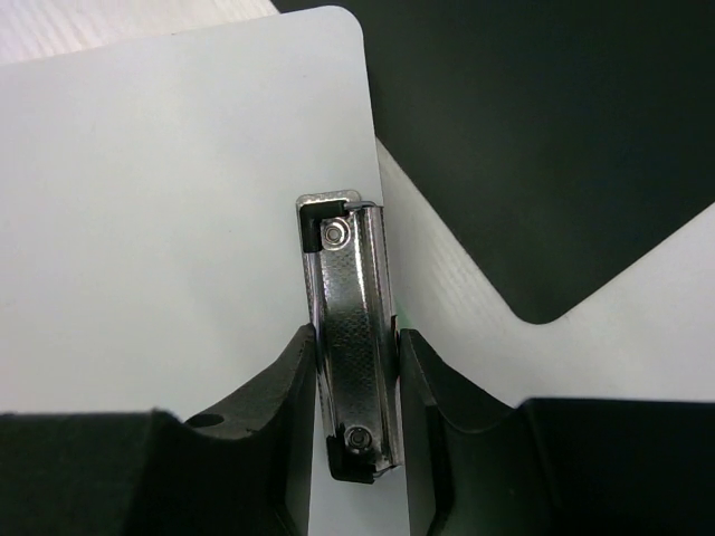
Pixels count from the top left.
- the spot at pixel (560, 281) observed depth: 17.3 centimetres
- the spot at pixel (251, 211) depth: 17.4 centimetres
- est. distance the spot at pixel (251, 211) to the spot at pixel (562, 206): 12.1 centimetres
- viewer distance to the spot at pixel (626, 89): 16.4 centimetres
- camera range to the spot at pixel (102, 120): 17.1 centimetres
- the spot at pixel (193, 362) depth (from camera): 18.2 centimetres
